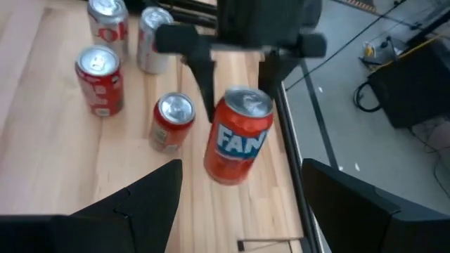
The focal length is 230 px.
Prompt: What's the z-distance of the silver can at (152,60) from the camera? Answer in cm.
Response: Approximately 44.9 cm.

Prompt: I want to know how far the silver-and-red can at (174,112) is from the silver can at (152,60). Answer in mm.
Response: Approximately 170 mm.

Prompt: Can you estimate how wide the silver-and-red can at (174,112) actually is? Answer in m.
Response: Approximately 0.058 m.

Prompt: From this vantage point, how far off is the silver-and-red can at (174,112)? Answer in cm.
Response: Approximately 33.9 cm.

